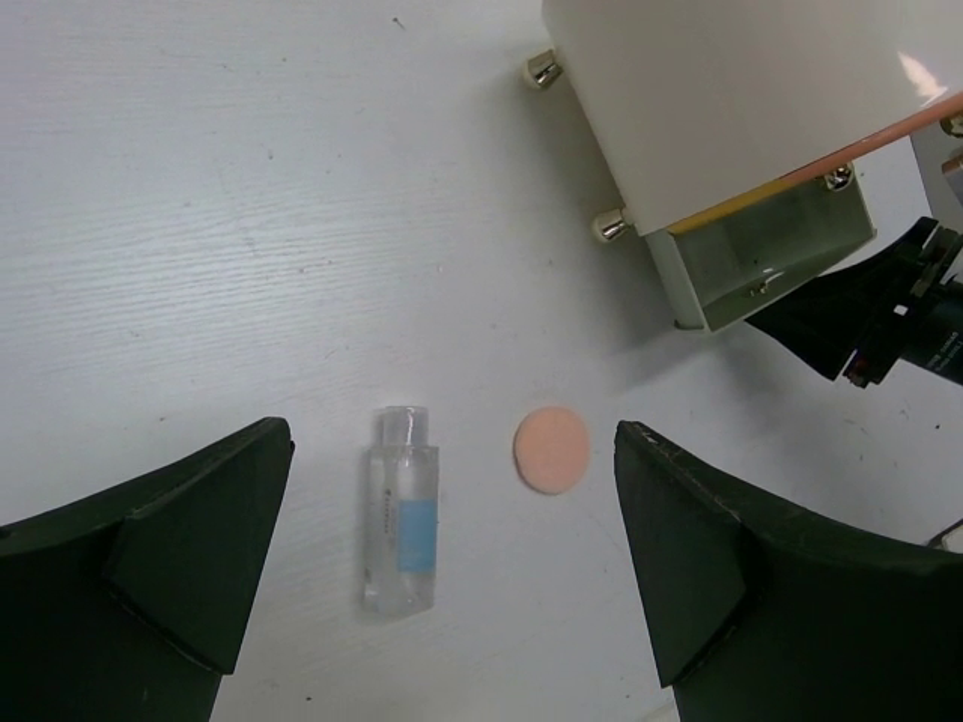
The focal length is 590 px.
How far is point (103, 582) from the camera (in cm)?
7.7
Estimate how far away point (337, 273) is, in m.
0.37
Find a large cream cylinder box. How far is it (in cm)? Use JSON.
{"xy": [723, 91], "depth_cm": 29.6}
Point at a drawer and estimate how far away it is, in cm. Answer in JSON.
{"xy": [762, 256], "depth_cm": 50.1}
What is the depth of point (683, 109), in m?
0.32
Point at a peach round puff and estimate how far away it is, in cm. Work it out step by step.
Pixel: (551, 450)
Edges: (552, 405), (552, 494)
Span in the image = 494 - 405 = 89 px
Real span ≈ 6.2 cm
Distance = focal length × real span / span in the image = 590 × 6.2 / 89 = 41.1 cm
